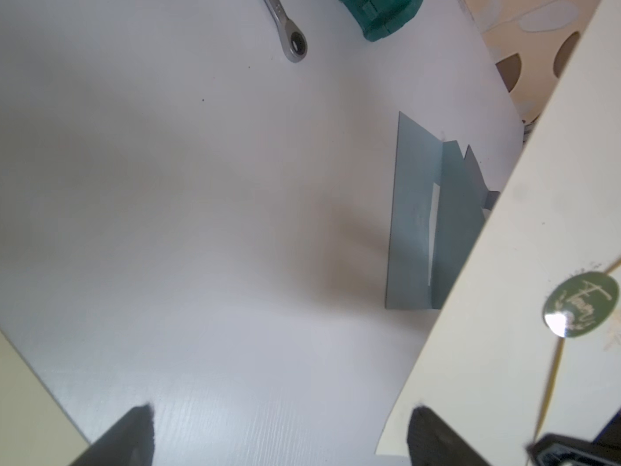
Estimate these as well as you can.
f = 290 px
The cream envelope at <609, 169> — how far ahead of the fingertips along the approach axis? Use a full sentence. The along-axis distance from the fingertips to the cream envelope at <609, 169> works out to 59 mm.
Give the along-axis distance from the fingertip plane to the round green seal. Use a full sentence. To be level with the round green seal, the gripper must still advance 53 mm.
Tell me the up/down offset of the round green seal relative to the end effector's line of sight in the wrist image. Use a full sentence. In the end effector frame, the vertical misalignment between the approach axis and the round green seal is 5 mm up.
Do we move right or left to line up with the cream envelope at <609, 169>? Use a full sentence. Measured against the claw, the cream envelope at <609, 169> lies right.
